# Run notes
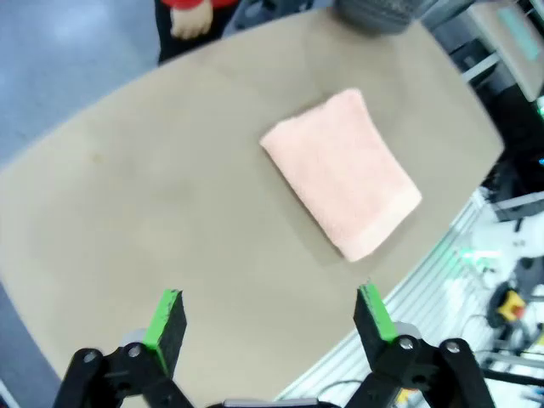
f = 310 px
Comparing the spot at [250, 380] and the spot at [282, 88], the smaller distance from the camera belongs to the spot at [250, 380].
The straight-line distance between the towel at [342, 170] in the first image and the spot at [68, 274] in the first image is 48cm.
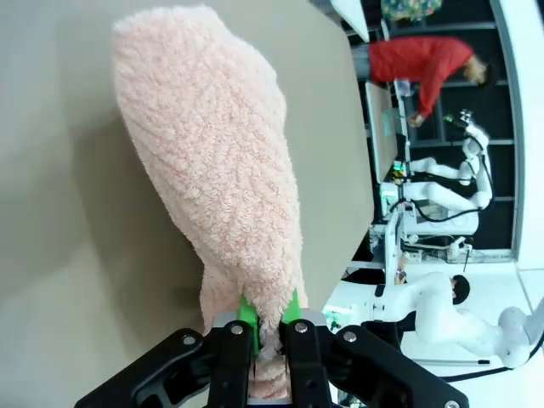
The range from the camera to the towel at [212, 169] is 11cm.
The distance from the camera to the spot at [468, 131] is 169cm.
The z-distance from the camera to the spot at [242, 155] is 12cm.
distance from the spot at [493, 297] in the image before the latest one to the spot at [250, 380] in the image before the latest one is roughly 84cm
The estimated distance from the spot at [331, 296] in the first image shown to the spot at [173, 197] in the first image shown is 31cm.
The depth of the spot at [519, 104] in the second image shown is 305cm.
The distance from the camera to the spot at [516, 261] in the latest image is 374cm.
